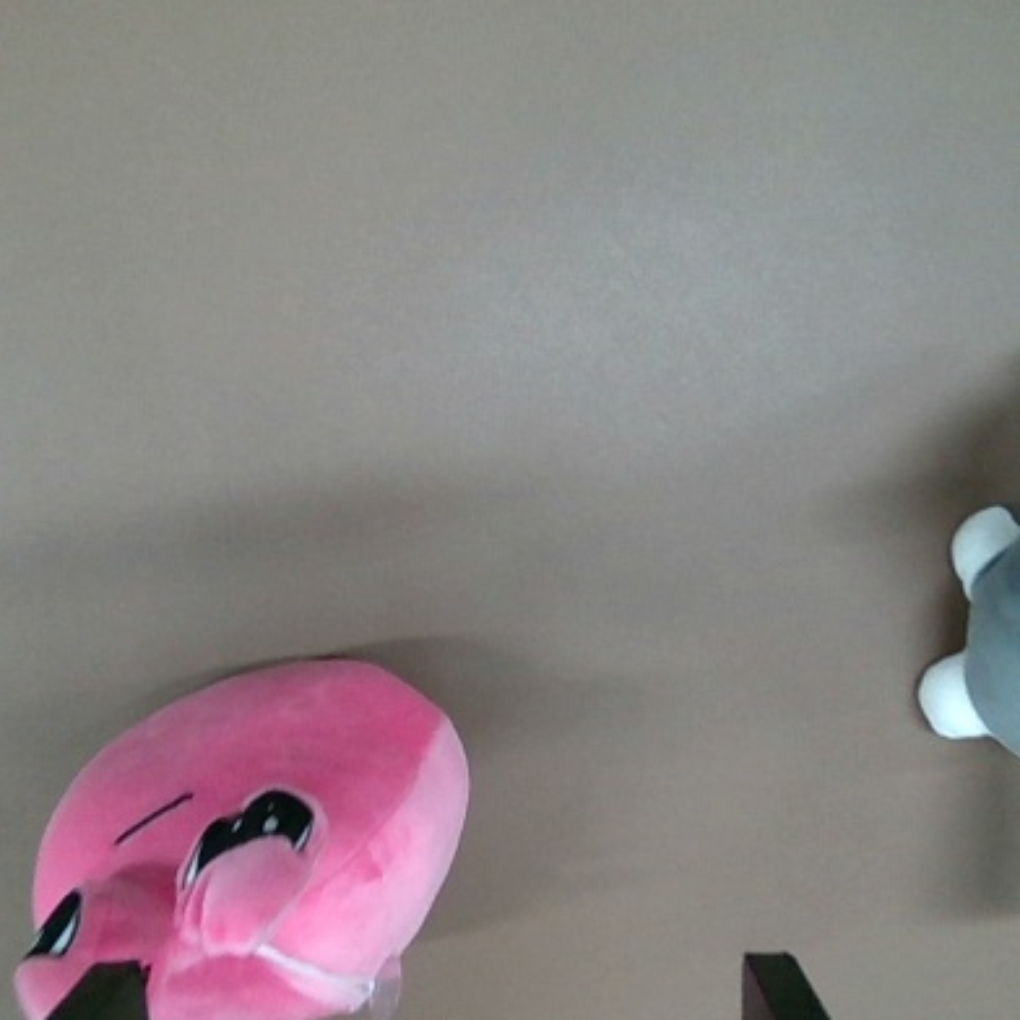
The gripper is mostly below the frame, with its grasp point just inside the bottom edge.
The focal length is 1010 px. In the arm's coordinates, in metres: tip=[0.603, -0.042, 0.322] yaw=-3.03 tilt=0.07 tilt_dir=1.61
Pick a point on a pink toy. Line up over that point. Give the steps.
Pink toy: at (256, 844)
Where the gripper would land: (487, 606)
Gap right in the image ~ -0.070 m
Gap up in the image ~ -0.040 m
Image right, in the arm's axes = (cos(yaw), sin(yaw)) = (cos(-3.03), sin(-3.03)) = (-0.994, -0.111)
Image up, in the arm's axes = (-sin(yaw), cos(yaw)) = (0.111, -0.994)
Move = gap right * image right + gap up * image up = -0.070 * (-0.994, -0.111) + (-0.040) * (0.111, -0.994) = (0.065, 0.048) m
New position = tip + move = (0.603, -0.042) + (0.065, 0.048) = (0.668, 0.006) m
Distance to move = sqrt(0.065**2 + 0.048**2) = 0.081 m
Lined up before the move (within 0.02 m)? 0.081 >= 0.02, so no
